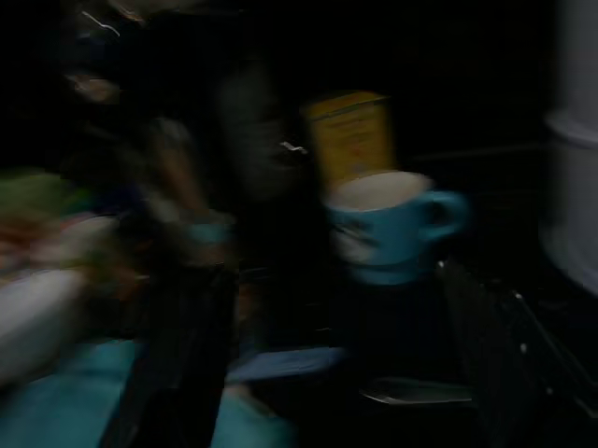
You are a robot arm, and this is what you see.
camera range to the spot at (248, 372): 277 mm
the spot at (325, 139) depth: 375 mm
the spot at (385, 240)–the spot at (248, 372) distance: 149 mm
depth to the spot at (458, 221): 305 mm
